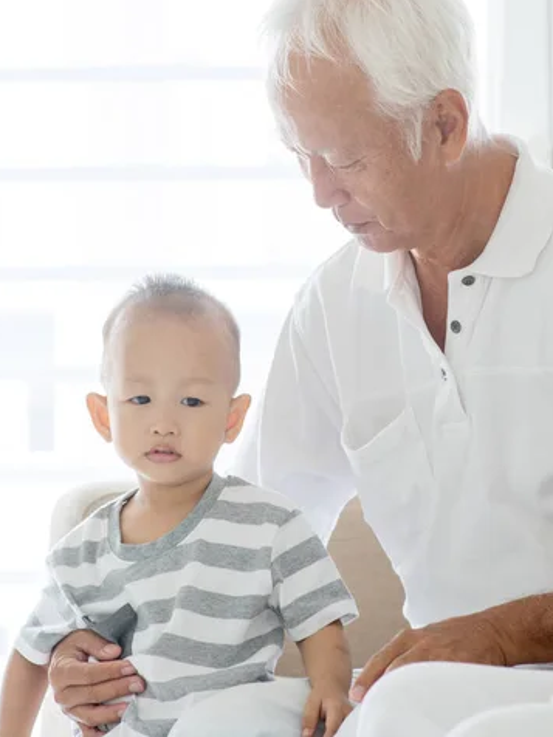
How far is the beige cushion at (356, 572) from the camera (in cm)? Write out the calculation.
Endpoints: (356, 499), (283, 675)
Actual size ≈ 17.4 cm
Size in the image = √((356 - 283)² + (675 - 499)²) = 191 px
Focal length ≈ 2890 px
Distance from the camera = focal length · actual size / size in the image = 2890 · 17.4 / 191 = 263.3 cm
